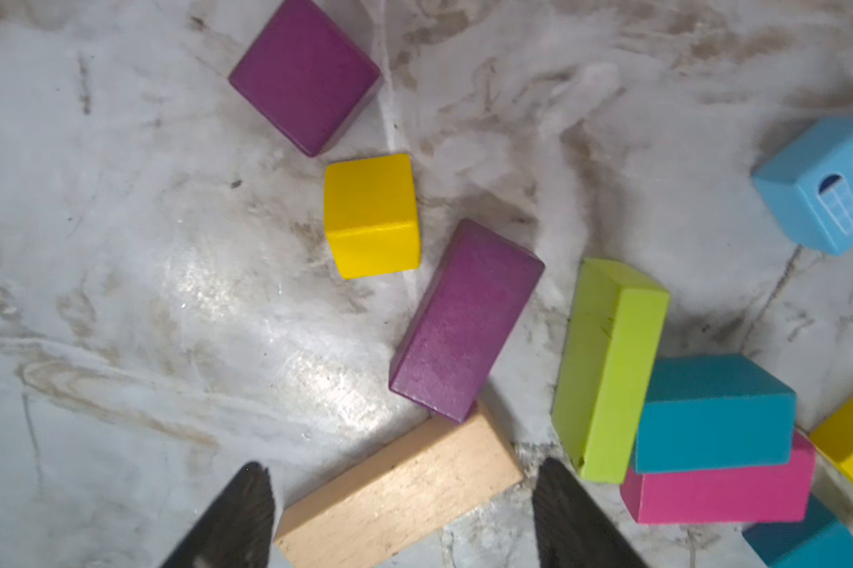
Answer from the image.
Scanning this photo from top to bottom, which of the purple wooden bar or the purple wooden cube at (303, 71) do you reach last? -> The purple wooden bar
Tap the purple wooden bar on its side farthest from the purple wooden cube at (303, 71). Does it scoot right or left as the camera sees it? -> Left
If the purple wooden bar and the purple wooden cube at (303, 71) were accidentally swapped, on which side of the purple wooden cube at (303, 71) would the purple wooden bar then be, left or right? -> Left
